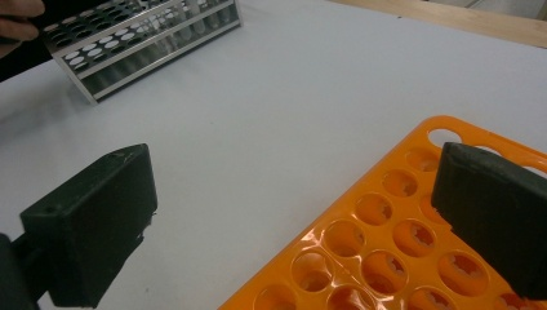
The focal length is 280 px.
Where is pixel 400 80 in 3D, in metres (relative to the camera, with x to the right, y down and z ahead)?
(0.129, -0.075, 0.283)

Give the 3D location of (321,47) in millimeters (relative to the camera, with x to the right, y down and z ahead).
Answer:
(61, -135, 352)

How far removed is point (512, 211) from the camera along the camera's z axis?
0.06m

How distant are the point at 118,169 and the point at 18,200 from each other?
283 millimetres

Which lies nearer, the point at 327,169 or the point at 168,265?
the point at 168,265

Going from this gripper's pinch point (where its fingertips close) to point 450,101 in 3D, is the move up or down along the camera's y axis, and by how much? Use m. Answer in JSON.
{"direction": "up", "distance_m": 0.055}

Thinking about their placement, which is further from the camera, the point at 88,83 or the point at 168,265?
the point at 88,83

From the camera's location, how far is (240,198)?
222mm

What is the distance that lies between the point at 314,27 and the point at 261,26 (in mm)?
82

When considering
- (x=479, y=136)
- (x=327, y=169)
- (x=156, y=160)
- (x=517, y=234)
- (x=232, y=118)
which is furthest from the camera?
(x=232, y=118)

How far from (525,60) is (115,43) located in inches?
17.82

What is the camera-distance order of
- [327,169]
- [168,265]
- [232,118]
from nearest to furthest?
[168,265] → [327,169] → [232,118]

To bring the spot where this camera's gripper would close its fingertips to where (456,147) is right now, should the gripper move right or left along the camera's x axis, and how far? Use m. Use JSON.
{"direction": "right", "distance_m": 0.040}

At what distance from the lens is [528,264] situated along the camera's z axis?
0.197ft

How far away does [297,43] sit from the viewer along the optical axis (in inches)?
14.51

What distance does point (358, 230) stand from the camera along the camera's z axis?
0.455 feet

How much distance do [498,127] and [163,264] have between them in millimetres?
278

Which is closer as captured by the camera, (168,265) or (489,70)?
(168,265)

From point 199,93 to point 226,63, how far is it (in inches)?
2.46

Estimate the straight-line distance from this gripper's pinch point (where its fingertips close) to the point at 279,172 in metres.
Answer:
0.12

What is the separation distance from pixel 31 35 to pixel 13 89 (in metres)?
0.16

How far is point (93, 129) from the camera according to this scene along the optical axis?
319 millimetres

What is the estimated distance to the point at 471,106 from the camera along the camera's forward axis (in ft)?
0.80

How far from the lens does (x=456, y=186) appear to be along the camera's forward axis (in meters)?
0.07

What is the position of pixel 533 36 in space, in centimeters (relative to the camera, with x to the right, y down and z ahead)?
(30.3, -13.7, 32.5)

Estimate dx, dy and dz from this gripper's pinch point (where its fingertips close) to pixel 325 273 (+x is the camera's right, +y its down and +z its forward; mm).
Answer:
(16, 48, 17)

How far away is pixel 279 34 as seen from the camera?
0.39 metres
